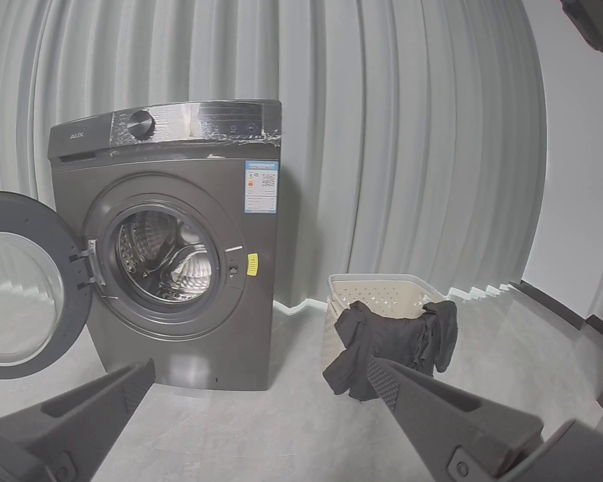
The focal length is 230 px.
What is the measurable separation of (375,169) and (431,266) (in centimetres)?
67.6

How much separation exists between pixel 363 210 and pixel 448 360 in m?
0.777

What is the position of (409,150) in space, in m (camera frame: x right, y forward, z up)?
(0.573, 1.119, 0.467)

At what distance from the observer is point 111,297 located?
0.485 m

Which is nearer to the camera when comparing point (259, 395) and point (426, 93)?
point (259, 395)

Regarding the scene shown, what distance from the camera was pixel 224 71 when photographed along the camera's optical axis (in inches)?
32.03

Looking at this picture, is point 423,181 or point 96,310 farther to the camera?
point 423,181

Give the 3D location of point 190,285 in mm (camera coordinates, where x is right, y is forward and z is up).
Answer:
(-395, 742, -160)

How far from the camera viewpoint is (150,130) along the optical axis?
378 millimetres

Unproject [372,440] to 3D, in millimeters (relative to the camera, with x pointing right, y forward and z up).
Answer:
(241, 539, -588)

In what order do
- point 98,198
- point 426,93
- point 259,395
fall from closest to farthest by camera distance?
point 98,198
point 259,395
point 426,93

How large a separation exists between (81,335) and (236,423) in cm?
84.2

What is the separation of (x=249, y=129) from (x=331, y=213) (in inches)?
29.79

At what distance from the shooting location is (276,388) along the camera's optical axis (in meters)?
0.702

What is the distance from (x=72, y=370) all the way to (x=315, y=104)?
4.982 ft

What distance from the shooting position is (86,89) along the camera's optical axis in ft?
2.107

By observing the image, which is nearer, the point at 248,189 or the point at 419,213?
the point at 248,189

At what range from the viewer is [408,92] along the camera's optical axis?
1036mm

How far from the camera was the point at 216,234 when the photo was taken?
0.492 meters

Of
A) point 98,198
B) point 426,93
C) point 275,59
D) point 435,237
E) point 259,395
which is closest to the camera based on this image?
point 98,198

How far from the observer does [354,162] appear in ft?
3.385

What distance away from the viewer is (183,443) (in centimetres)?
43.9

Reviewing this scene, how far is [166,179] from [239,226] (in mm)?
194
